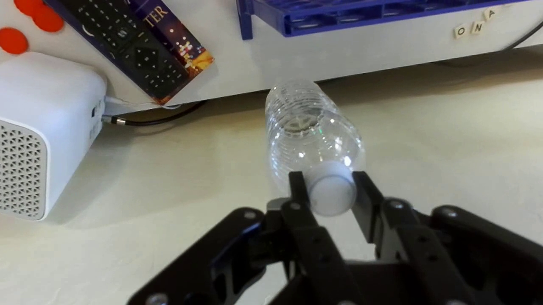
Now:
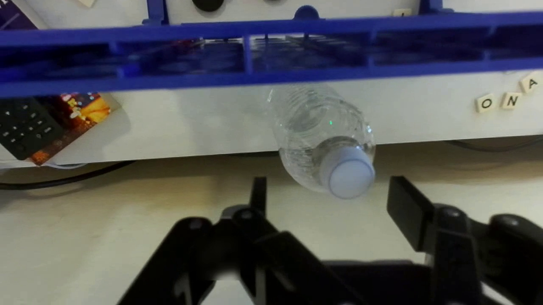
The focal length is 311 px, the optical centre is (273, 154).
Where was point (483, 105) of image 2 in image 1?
[459, 32]
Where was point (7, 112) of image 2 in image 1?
[153, 66]
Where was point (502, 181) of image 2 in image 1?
[473, 88]
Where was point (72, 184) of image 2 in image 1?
[167, 123]
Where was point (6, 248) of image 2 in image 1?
[159, 160]
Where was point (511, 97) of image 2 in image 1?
[477, 25]
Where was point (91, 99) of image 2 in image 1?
[199, 52]
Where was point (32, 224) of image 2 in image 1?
[162, 147]
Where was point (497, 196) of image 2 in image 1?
[470, 97]
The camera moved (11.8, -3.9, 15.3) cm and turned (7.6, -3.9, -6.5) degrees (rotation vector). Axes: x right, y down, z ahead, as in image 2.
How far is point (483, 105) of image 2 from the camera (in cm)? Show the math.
Match in image 1: (459, 32)
Lens distortion: small
Without the rotation = (459, 32) rotated by (-7.6, 3.9, 6.5) degrees = (492, 96)
Shift in x = 492 − 483 = 9 px, too small to triangulate
Depth by eye ≈ 36.1 cm
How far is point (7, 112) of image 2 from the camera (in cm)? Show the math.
Match in image 1: (153, 66)
Lens distortion: small
Without the rotation = (153, 66) rotated by (-7.6, 3.9, 6.5) degrees = (188, 100)
Shift in x = 188 − 7 = 181 px
Pixels from centre = 188 − 273 = -85 px
Depth = (focal length × move right − pixels from centre × move ahead) / shift = (311 × 11.8 − (-85) × 15.3) / 181 = (3669.8 − (-1300.5)) / 181 = 4970.3 / 181 = 27.5 cm
